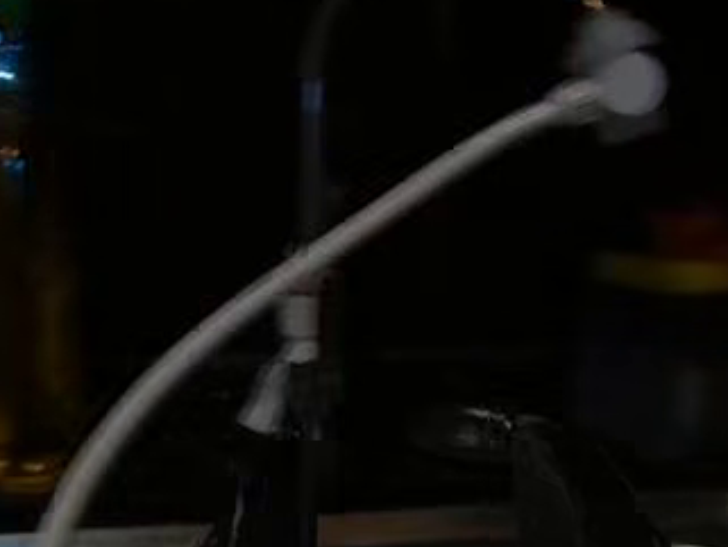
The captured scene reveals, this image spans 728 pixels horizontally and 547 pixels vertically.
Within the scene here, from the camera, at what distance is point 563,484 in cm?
8.8

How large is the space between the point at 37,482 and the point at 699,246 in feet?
1.329

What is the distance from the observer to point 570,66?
0.427 m

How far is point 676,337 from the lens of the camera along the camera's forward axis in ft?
1.789

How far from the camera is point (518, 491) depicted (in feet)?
0.334

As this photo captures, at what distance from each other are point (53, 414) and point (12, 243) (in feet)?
0.310

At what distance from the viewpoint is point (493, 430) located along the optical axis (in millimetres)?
540

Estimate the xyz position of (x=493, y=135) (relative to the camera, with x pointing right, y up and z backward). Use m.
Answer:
(0.059, 0.064, -0.423)

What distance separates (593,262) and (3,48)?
36.4cm

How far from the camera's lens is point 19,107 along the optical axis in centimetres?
43.8

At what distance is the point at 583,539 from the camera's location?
0.079 m

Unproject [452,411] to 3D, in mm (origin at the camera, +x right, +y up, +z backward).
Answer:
(53, -84, -552)

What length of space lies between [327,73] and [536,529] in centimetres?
41.5

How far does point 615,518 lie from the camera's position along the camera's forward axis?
8.2 centimetres

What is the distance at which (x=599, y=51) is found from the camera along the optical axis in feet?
1.352

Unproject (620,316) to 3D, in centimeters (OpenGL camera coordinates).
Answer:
(15.6, -2.6, -55.8)
